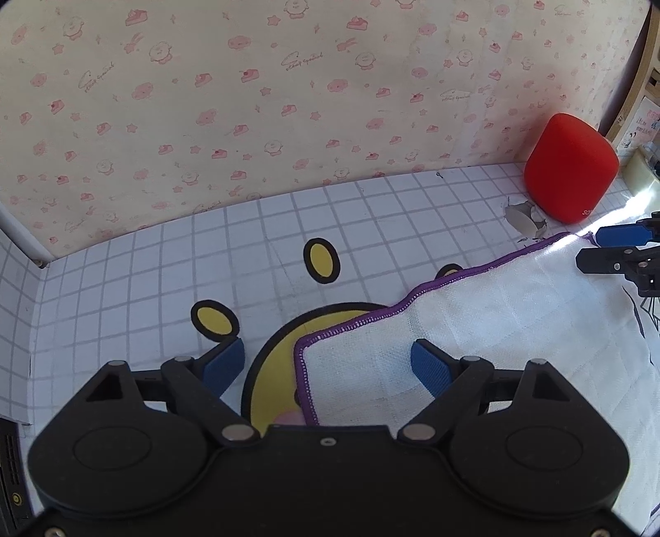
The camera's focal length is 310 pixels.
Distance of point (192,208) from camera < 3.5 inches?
no
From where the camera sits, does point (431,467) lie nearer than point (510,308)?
yes
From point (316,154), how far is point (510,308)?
approximately 6.5 inches
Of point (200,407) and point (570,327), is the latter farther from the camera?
yes
